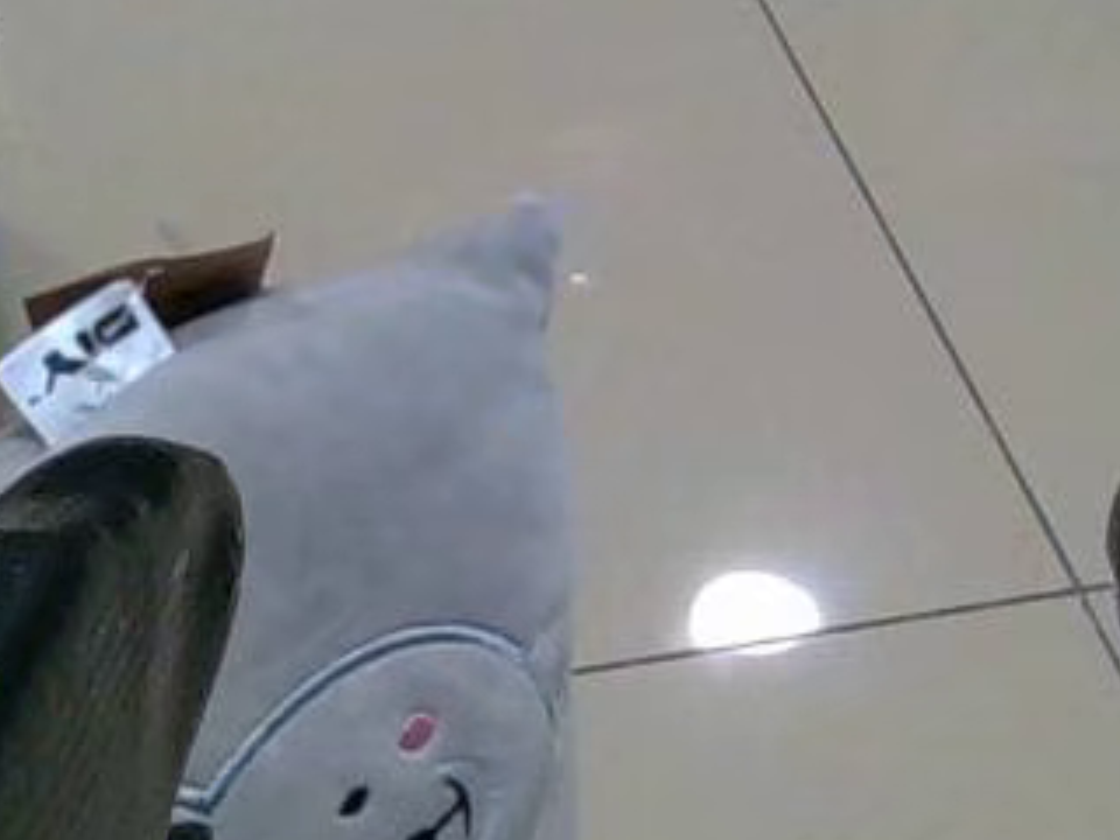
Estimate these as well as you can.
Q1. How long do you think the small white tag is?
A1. 0.03 meters

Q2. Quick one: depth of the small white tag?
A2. 0.24 meters

